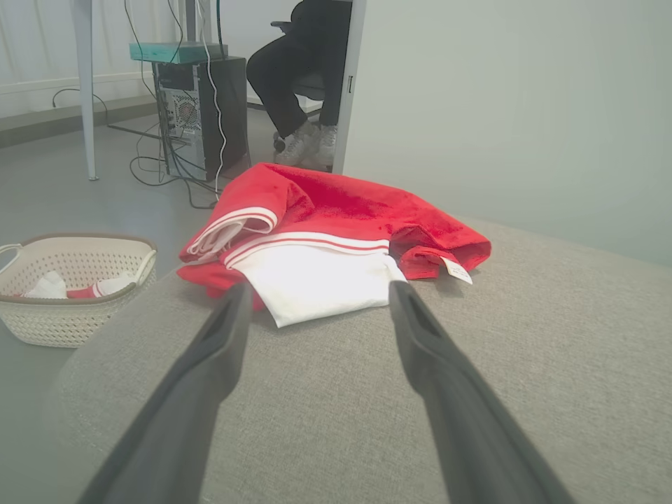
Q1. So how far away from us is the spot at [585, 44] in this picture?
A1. 61.6 centimeters.

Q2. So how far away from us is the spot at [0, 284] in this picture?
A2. 62.0 centimeters.

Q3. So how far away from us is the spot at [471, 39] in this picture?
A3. 67.7 centimeters.

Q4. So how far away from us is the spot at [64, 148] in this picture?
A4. 166.2 centimeters.

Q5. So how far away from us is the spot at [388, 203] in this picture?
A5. 39.4 centimeters.

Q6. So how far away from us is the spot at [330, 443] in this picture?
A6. 20.6 centimeters.

